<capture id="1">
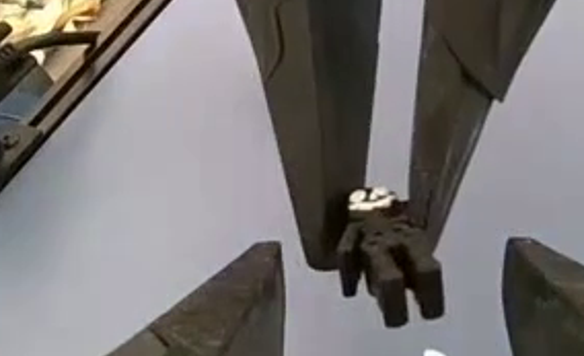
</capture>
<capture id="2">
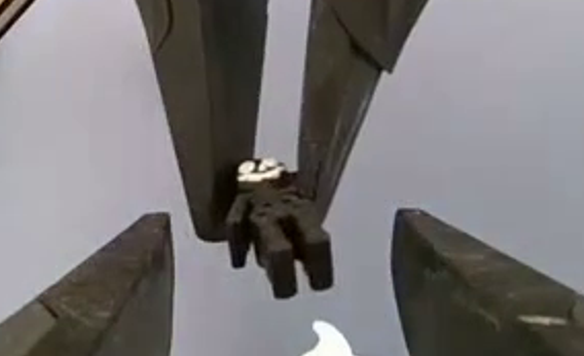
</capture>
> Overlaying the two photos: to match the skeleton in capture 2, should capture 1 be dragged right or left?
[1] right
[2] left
2
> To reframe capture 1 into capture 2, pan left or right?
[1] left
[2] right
2
